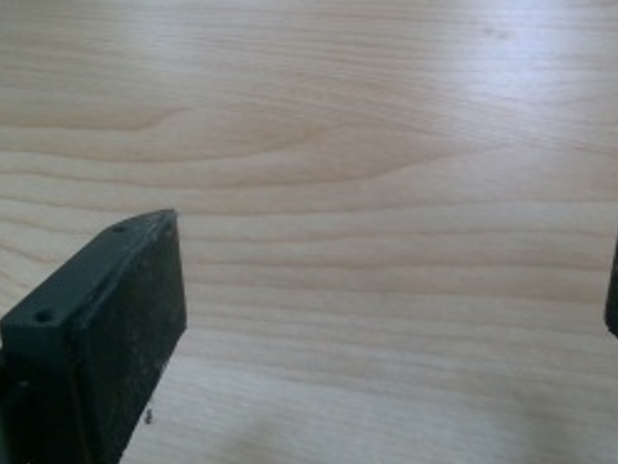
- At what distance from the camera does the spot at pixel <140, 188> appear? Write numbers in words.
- seventeen centimetres
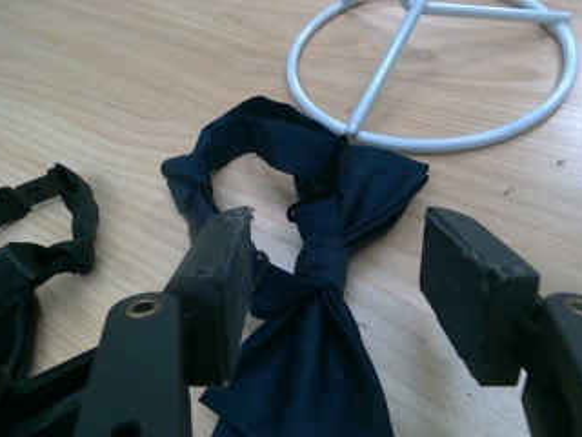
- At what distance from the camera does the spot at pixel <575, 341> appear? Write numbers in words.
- six centimetres
